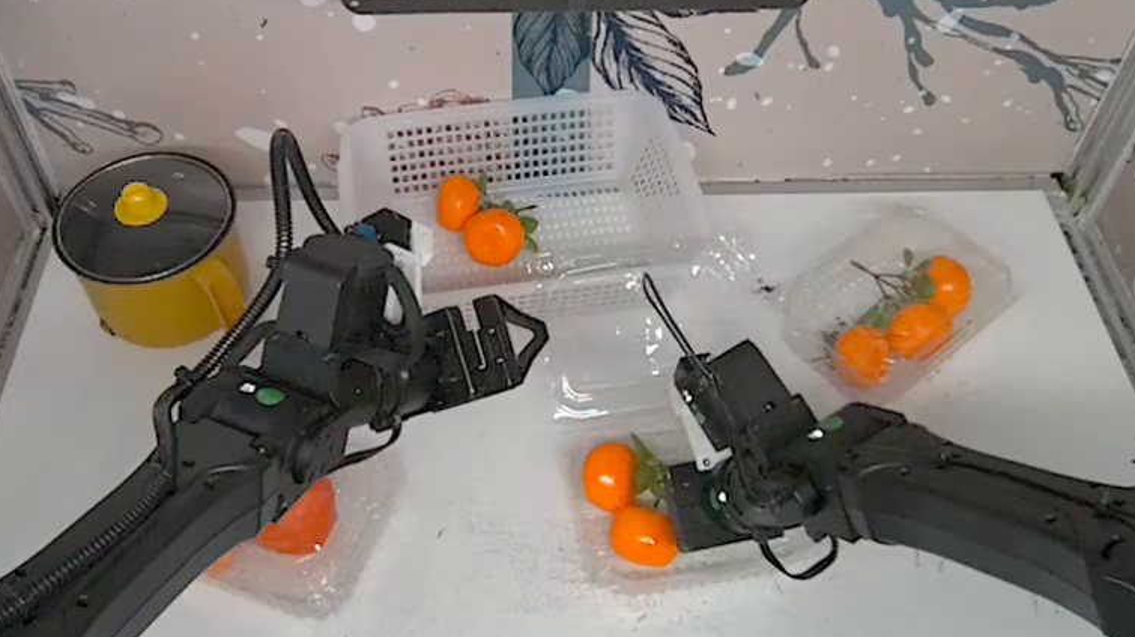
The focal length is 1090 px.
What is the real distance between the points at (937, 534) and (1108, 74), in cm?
78.5
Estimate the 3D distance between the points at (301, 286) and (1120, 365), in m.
0.857
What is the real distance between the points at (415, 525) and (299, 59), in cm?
50.1
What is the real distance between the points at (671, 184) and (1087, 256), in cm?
48.3
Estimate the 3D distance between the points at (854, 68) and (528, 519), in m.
0.598
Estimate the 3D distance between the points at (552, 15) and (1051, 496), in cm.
72.1
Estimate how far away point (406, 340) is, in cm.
74.4
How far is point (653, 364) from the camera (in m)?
1.085
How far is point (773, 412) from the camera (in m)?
0.737
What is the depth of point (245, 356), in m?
0.671
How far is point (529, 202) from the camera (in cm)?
121.8
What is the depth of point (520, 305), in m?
1.049
